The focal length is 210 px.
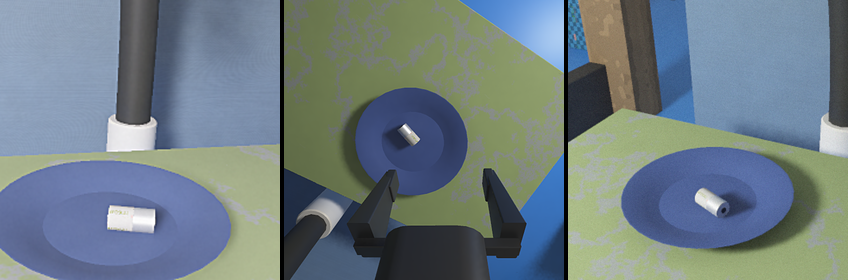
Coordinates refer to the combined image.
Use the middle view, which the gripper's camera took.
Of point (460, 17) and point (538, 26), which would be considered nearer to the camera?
point (460, 17)

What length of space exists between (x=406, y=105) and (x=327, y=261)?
58.7 centimetres

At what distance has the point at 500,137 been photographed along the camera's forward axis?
48.9cm

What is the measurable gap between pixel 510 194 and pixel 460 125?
0.777ft

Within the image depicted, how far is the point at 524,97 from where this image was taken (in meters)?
0.462

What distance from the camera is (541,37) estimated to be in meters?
0.960

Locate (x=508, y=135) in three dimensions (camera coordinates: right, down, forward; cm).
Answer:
(20.7, -1.2, 48.7)

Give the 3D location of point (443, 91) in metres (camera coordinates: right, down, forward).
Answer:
(0.047, -0.111, 0.470)

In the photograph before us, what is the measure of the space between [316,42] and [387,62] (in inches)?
5.96

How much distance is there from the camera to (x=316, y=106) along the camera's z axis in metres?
0.494

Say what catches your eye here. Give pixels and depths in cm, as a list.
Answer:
- battery [408, 134]: 46.9 cm
- plate [396, 152]: 50.8 cm

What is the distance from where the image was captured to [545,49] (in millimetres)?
972

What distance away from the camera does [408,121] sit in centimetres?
48.7

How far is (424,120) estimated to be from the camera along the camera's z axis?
48.5 cm

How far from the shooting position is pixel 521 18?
94.5 centimetres

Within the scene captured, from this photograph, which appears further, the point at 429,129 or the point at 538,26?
the point at 538,26

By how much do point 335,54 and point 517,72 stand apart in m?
0.403
